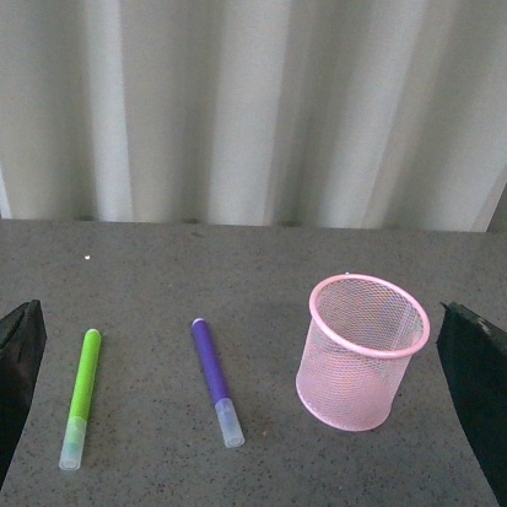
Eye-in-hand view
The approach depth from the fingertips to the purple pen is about 20.6 centimetres.
